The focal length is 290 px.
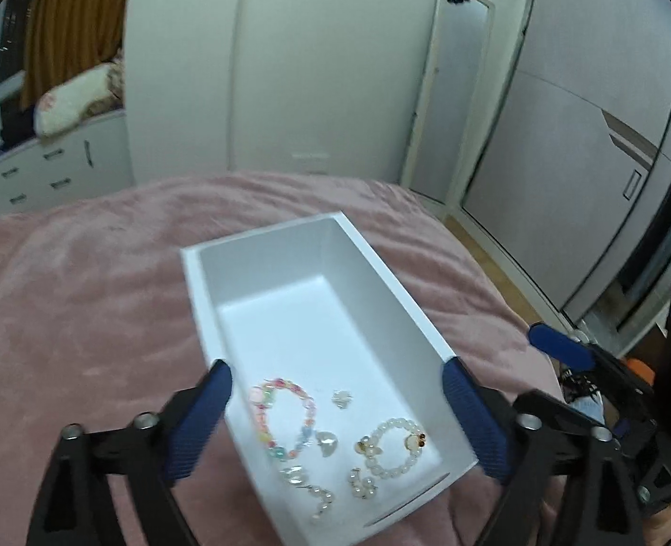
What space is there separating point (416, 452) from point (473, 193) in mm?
1734

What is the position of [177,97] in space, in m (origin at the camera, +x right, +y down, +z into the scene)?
(-0.537, -0.604, 0.757)

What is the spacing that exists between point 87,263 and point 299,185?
41.6cm

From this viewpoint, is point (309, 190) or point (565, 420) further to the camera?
point (309, 190)

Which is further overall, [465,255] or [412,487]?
[465,255]

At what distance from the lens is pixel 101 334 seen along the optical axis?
269 millimetres

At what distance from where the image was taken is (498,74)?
1.144 meters

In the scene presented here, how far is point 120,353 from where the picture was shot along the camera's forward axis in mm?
262

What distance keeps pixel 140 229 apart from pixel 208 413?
0.430 metres

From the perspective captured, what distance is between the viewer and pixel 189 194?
0.474 metres

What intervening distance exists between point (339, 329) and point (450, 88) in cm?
152.3

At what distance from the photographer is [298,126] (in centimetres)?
110.9

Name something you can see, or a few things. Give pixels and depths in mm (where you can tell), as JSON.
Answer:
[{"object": "white box", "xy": [284, 236], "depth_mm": 316}, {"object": "pink blanket", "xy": [71, 312]}, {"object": "small flower stud", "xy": [342, 397], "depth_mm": 285}, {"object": "standing mirror", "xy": [455, 88]}, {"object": "coloured bead bracelet", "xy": [281, 418]}, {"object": "pearl bracelet", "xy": [395, 449]}]

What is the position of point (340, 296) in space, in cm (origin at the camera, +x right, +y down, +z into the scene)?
(0.6, 2.9, 36.3)

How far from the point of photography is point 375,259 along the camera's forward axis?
29.0cm

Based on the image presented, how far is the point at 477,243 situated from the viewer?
166.3cm

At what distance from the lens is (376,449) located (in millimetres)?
248

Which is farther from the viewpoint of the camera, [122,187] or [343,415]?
[122,187]
